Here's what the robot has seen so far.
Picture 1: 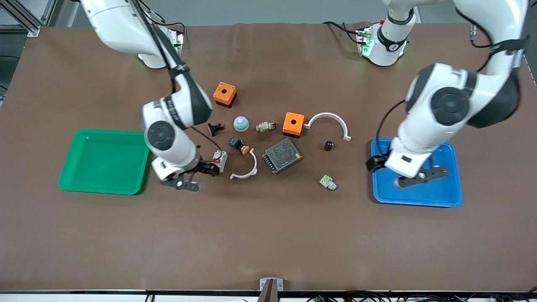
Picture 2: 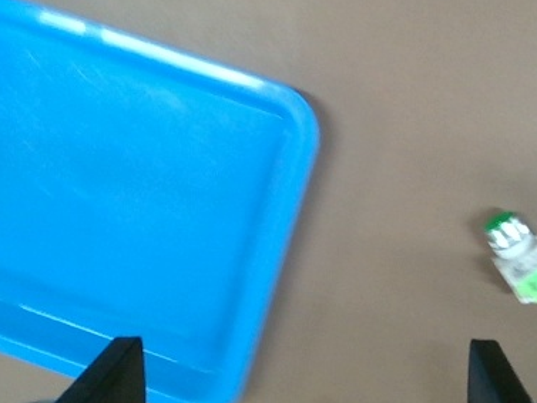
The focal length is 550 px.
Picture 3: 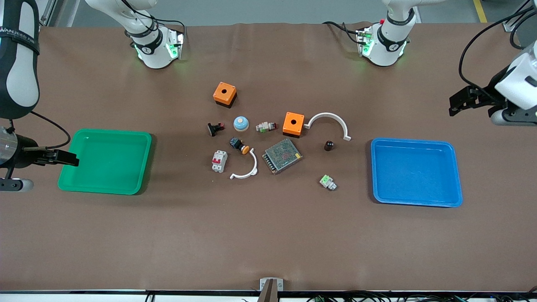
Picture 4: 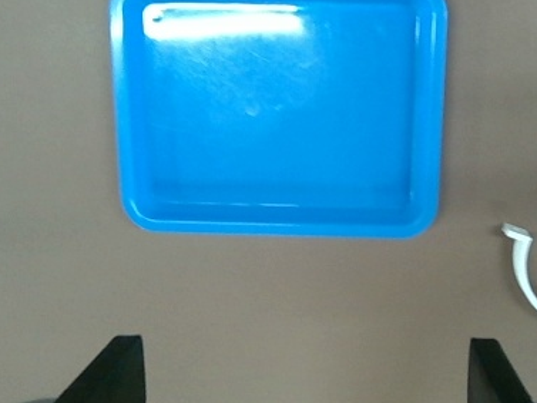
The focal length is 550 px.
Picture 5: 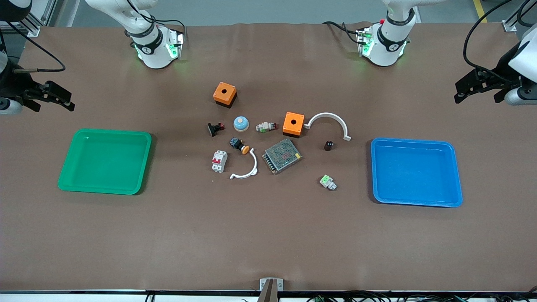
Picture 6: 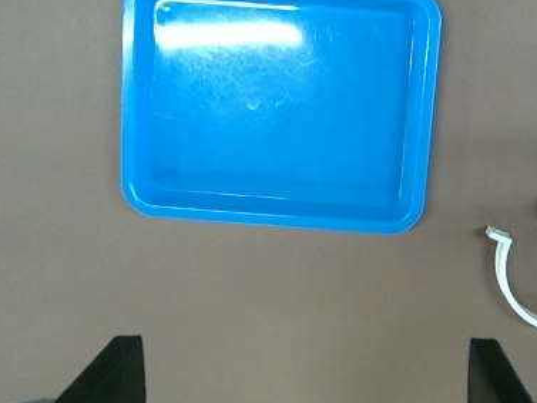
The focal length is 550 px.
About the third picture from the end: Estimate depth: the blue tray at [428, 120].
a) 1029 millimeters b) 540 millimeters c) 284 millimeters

b)

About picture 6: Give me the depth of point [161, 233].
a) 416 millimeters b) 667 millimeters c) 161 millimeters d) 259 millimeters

b)

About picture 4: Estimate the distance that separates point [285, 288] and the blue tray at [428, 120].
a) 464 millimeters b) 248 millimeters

b)

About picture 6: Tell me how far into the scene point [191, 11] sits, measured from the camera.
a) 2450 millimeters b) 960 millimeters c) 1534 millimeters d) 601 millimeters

d)

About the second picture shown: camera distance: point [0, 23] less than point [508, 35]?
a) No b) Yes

a)

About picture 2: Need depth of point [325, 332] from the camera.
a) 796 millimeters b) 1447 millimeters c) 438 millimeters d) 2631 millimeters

c)

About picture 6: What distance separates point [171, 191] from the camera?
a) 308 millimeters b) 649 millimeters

b)

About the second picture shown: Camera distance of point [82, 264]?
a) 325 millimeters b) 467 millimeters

b)

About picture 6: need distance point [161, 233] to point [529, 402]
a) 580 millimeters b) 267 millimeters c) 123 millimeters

a)

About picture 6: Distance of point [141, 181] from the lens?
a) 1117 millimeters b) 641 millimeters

b)

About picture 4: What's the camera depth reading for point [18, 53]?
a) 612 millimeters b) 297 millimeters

a)

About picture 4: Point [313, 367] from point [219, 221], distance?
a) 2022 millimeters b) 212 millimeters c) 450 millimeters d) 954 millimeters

b)

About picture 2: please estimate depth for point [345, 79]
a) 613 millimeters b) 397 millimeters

b)

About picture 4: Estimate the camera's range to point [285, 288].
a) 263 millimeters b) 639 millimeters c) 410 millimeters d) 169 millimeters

b)

